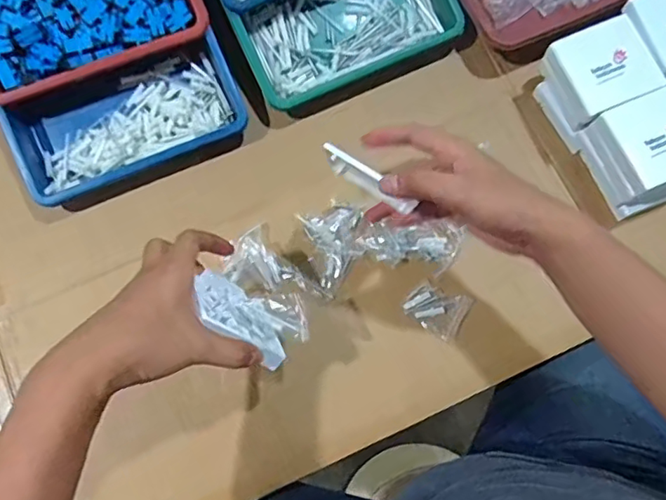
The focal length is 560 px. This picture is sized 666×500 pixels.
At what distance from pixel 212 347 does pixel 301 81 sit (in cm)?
33.6

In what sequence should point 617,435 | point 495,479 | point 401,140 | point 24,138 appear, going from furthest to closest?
point 24,138 → point 617,435 → point 401,140 → point 495,479

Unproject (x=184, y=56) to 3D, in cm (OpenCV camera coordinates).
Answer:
(-16.4, -21.3, 61.2)

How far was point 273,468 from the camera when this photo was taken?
0.546 metres

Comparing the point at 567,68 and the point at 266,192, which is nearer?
the point at 567,68

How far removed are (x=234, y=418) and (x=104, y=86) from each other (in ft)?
1.227

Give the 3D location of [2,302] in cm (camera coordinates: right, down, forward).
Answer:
(-34.3, 5.4, 57.9)

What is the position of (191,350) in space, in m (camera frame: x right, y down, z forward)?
(-0.098, 0.070, 0.387)

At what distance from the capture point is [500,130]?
0.621 metres

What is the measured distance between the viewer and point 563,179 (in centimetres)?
60.3

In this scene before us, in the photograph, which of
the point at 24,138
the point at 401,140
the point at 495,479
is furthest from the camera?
the point at 24,138

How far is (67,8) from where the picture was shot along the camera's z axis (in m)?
0.567

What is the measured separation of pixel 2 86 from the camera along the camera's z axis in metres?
0.556

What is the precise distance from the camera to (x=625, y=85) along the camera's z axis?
53.5 centimetres

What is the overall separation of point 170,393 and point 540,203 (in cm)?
39.8

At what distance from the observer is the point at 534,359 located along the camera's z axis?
1.853ft

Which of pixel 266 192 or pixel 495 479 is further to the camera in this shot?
pixel 266 192

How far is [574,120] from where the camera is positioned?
57.8 centimetres

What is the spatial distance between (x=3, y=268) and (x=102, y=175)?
0.143m

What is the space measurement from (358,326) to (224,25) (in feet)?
1.141

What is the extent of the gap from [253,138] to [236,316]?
23.1 cm

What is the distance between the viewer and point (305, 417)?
1.807 feet
